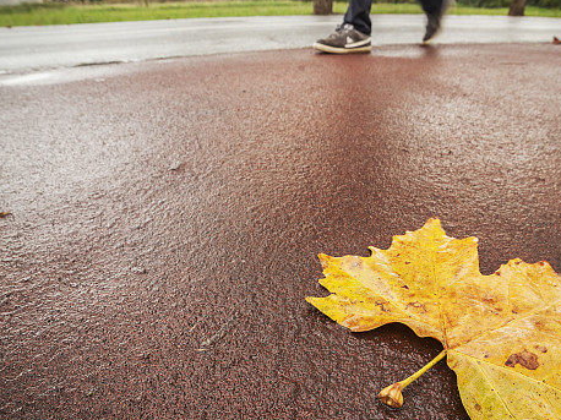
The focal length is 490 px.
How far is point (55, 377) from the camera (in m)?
0.209
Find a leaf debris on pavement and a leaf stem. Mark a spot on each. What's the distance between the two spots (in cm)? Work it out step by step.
Leaf debris on pavement: pixel (527, 366), depth ≈ 20.2 cm
Leaf stem: pixel (397, 387), depth ≈ 20.0 cm
Gap in the image plane ≈ 5.4 cm
Depth gap = 20.2 − 20.0 = 0.2 cm
Total distance = √(gap in the image plane² + depth gap²) = √(5.4² + 0.2²) = 5.4 cm
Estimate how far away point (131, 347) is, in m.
0.223
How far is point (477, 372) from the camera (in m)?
0.205
